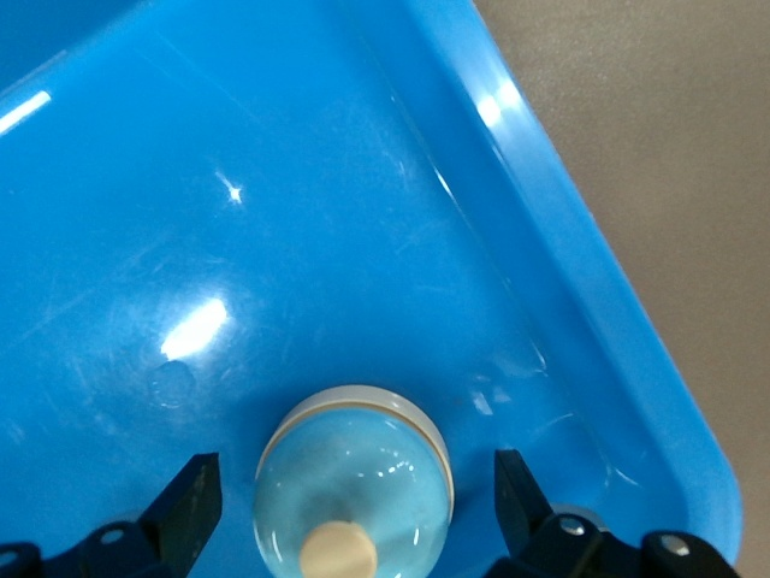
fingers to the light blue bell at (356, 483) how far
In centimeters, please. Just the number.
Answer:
4.1
